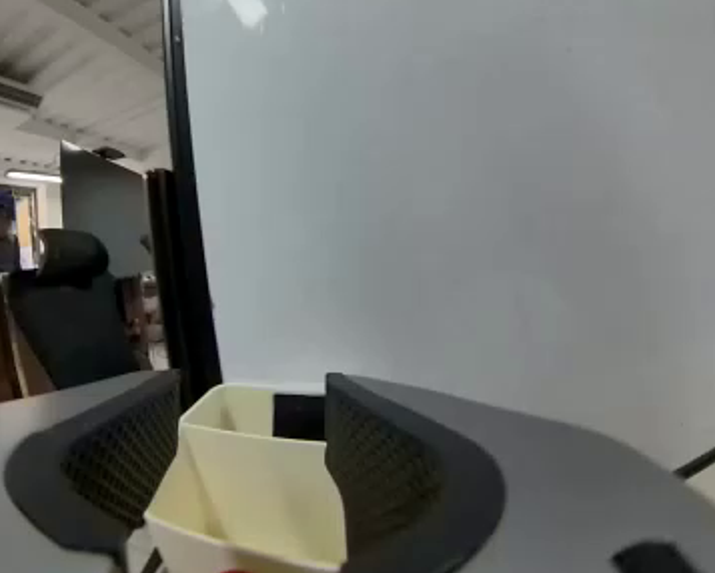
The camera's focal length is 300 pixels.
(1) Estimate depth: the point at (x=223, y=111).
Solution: Approximately 168 mm.
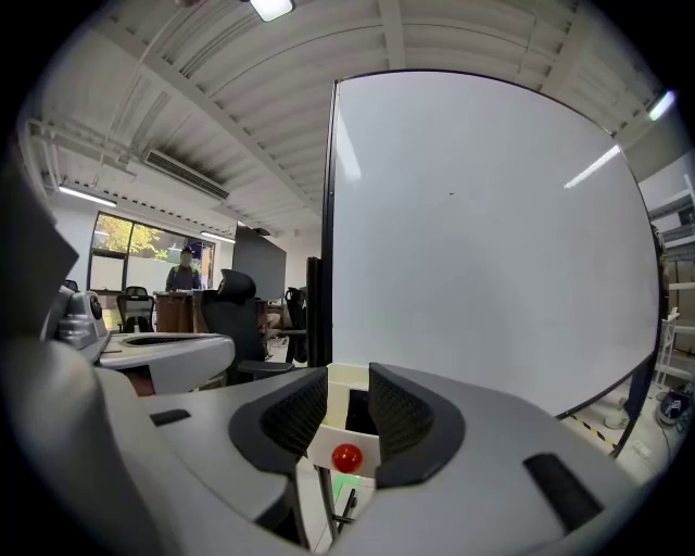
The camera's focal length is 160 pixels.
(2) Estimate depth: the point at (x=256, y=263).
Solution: Approximately 1510 mm.
